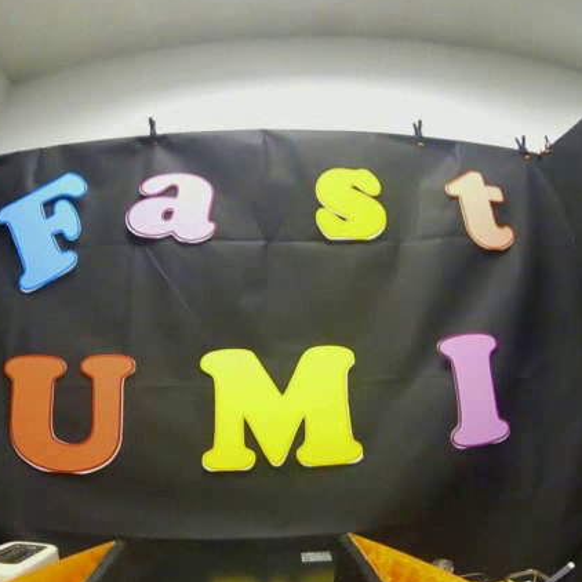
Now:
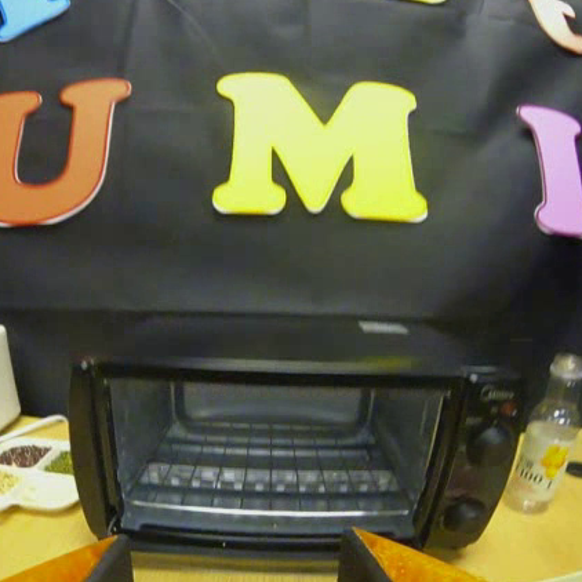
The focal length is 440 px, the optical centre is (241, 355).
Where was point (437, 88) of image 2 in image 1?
[373, 337]
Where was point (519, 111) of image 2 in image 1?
[440, 345]
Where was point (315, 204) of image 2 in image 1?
[277, 460]
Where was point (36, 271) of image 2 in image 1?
[74, 506]
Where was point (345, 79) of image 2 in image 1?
[298, 345]
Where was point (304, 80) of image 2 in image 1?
[265, 352]
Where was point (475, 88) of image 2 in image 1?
[404, 329]
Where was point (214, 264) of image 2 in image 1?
[206, 505]
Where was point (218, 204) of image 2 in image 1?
[206, 466]
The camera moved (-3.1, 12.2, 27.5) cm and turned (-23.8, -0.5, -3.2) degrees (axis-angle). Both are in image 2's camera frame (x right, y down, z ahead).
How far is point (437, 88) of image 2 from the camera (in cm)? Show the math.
Match in image 1: (373, 337)
Lens distortion: too large to triangulate
Depth ≈ 56.8 cm
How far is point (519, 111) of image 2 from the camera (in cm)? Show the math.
Match in image 1: (440, 345)
Lens distortion: too large to triangulate
Depth ≈ 55.7 cm
